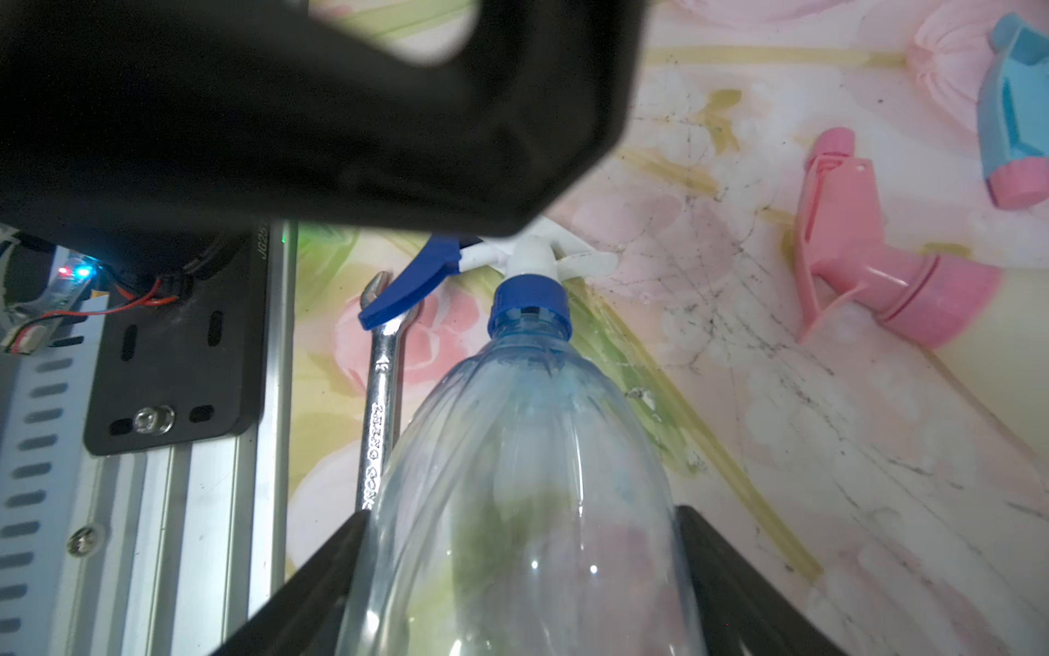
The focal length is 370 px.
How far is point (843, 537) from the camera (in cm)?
13.4
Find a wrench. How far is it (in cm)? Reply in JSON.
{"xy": [378, 419], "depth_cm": 15.6}
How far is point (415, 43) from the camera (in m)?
0.215
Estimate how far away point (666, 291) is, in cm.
16.4
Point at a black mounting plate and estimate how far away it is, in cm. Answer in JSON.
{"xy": [170, 351], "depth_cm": 16.3}
